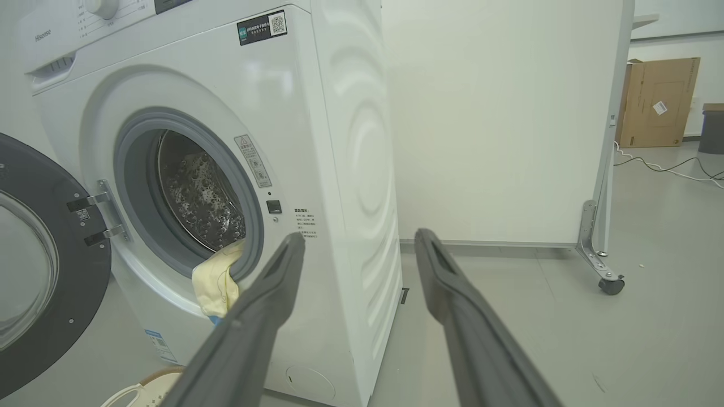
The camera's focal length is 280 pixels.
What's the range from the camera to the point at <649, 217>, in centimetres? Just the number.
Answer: 117.7
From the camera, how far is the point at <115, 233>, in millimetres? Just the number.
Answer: 560
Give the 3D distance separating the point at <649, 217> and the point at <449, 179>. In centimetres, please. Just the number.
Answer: 96.2
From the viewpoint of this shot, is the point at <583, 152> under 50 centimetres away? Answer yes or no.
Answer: no
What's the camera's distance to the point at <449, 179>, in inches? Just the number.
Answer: 39.4
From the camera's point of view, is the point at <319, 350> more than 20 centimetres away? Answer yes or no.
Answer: yes
